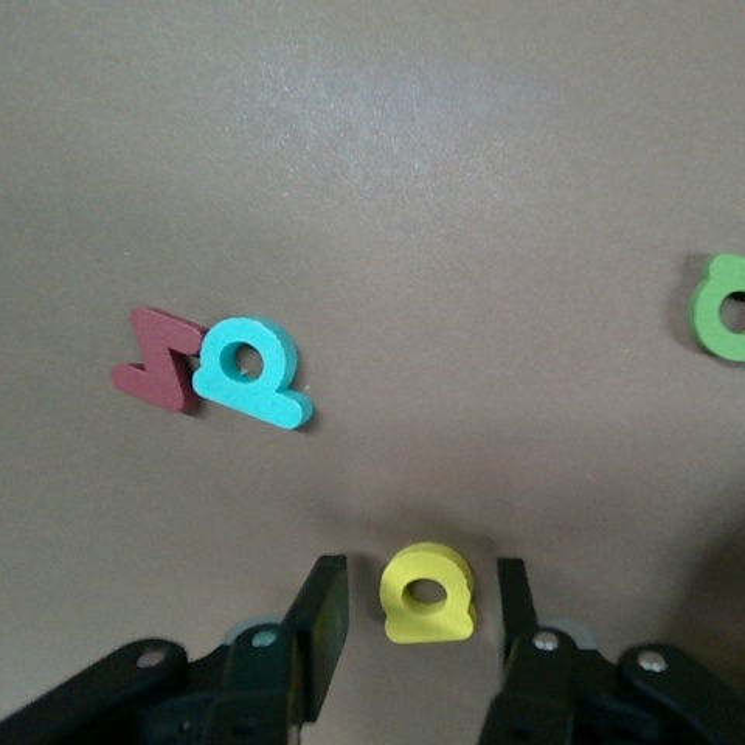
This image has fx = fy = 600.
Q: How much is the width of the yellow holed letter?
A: Something like 2.5 cm.
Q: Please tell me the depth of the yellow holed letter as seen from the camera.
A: 16.0 cm from the camera.
